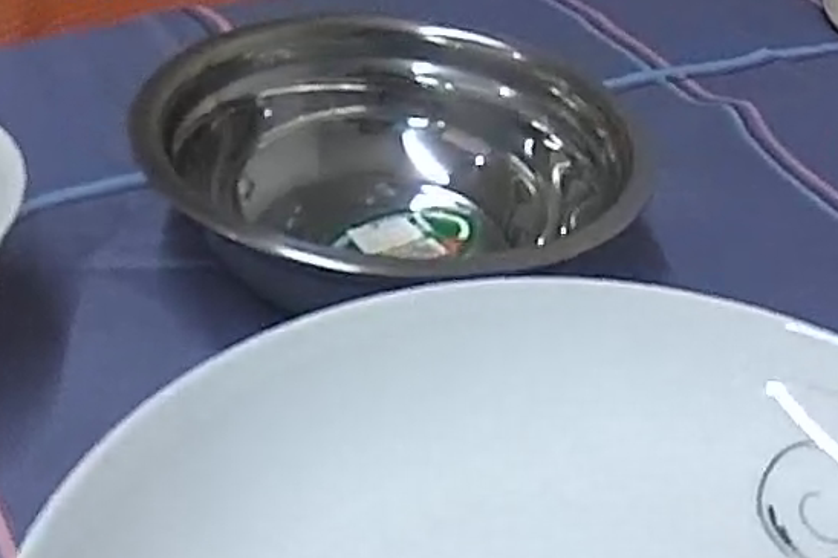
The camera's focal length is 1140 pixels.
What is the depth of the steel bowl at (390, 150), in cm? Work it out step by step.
Actual size ≈ 14.1 cm
Edge pixels: (129, 115), (647, 182)
Size in pixels = √((647 − 129)² + (182 − 115)²) = 522 px
Distance from the camera = focal length × actual size / size in pixels = 1140 × 14.1 / 522 = 30.8 cm
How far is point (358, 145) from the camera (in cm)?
33.6
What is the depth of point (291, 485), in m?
0.166
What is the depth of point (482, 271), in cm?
26.3
